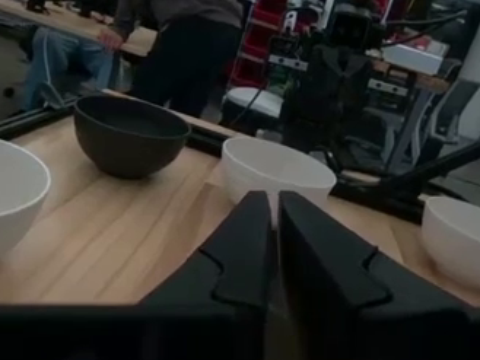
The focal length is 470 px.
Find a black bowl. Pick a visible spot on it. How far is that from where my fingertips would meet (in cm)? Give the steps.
Where the fingertips would meet: pixel (280, 219), depth ~ 11.0 cm
Black bowl: pixel (143, 137), depth ~ 55.5 cm
Forward = object depth - fingertip depth = 55.5 - 11.0 = 44.5 cm
Right of the fingertips ~ -11.9 cm
Down from the fingertips ~ -1.8 cm
Total distance = sqrt(forward**2 + right**2 + down**2) = sqrt(44.5**2 + (-11.9)**2 + (-1.8)**2) = 46.1 cm
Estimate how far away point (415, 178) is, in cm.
77.7
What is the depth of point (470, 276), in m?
0.579
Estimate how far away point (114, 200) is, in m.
0.548
